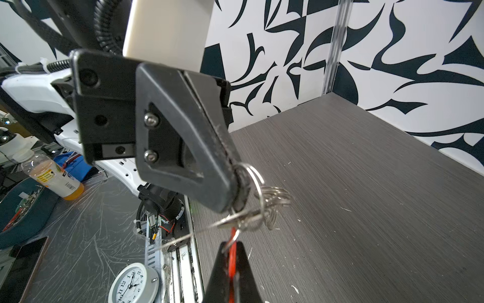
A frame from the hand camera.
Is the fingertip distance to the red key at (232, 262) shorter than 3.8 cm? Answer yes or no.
Yes.
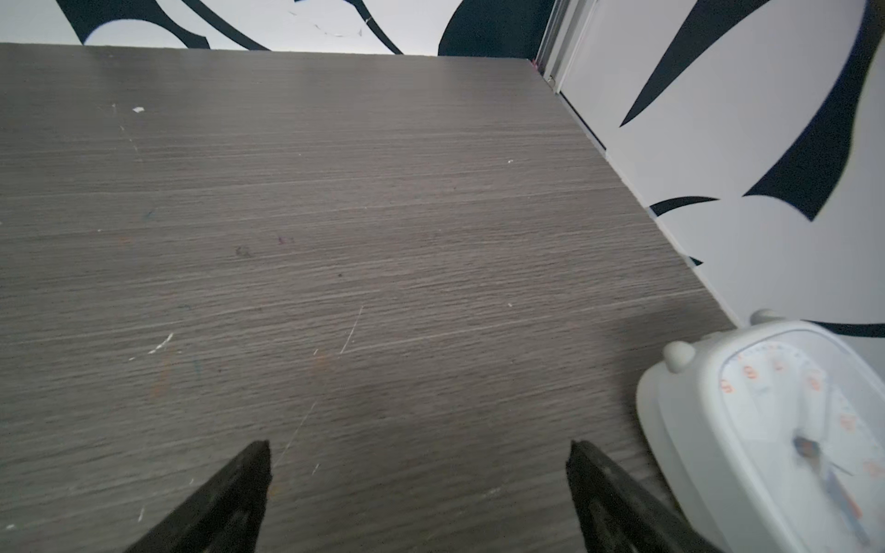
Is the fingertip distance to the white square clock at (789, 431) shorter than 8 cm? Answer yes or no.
No.
